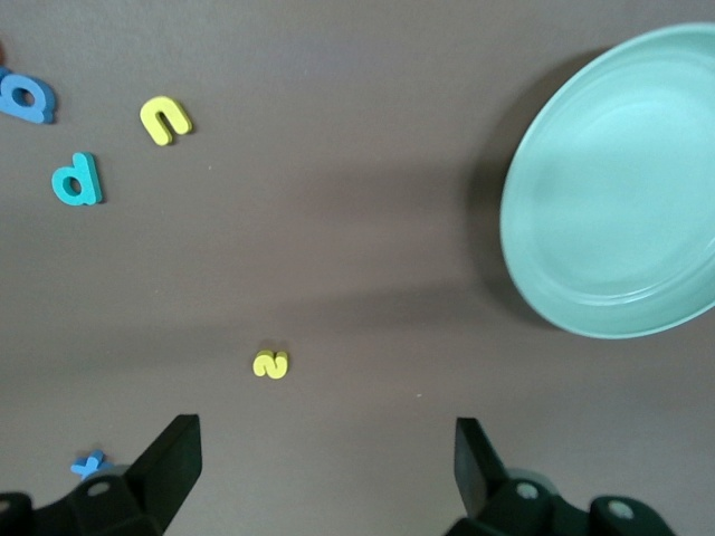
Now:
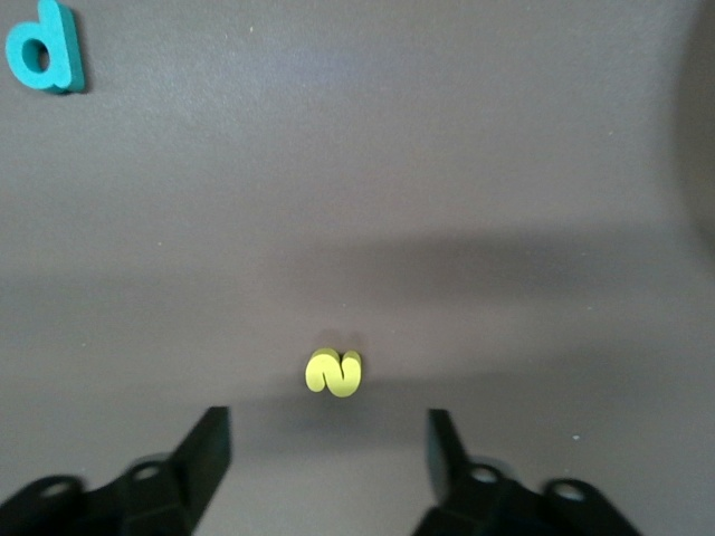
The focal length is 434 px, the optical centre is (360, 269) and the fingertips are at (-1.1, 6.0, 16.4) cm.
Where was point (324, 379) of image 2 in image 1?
[264, 369]
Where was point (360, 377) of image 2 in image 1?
[287, 367]
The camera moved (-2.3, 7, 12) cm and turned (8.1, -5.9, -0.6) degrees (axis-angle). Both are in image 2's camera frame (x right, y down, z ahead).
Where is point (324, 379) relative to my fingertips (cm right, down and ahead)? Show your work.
Match in image 1: (264, 369)
Lens distortion: small
With the camera's turn undone = (264, 369) rotated by (-8.1, 5.9, 0.6) degrees = (306, 433)
Shift in y = 433 - 379 = 54 px
Pixels from centre = 433 - 269 = 164 px
Depth = (focal length * move down - pixels from centre * move ahead) / shift = (434 * 7 - 164 * 12) / 54 = (3038 - 1968) / 54 = 1070 / 54 = 19.8 cm
Right of the camera = (x - centre x) * depth / focal length = (324 - 360) * 19.8 / 434 = -1.6 cm
Down from the camera = (y - centre y) * depth / focal length = (379 - 269) * 19.8 / 434 = 5.0 cm
From the fingertips = (right, down, depth) - fingertips = (-1.6, 5.0, 19.8) - (-1.1, 6.0, 16.4) = (-0.5, -1.0, 3.4) cm
Between the fingers? no
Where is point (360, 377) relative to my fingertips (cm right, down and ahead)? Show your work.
Match in image 1: (287, 367)
Lens distortion: small
With the camera's turn undone = (287, 367) rotated by (-8.1, 5.9, 0.6) degrees = (329, 432)
Shift in y = 432 - 377 = 55 px
Pixels from centre = 432 - 269 = 163 px
Depth = (focal length * move down - pixels from centre * move ahead) / shift = (434 * 7 - 163 * 12) / 55 = (3038 - 1956) / 55 = 1082 / 55 = 19.7 cm
Right of the camera = (x - centre x) * depth / focal length = (360 - 360) * 19.7 / 434 = 0.0 cm
Down from the camera = (y - centre y) * depth / focal length = (377 - 269) * 19.7 / 434 = 4.9 cm
From the fingertips = (right, down, depth) - fingertips = (0.0, 4.9, 19.7) - (-1.1, 6.0, 16.4) = (1.1, -1.1, 3.3) cm
Between the fingers? no
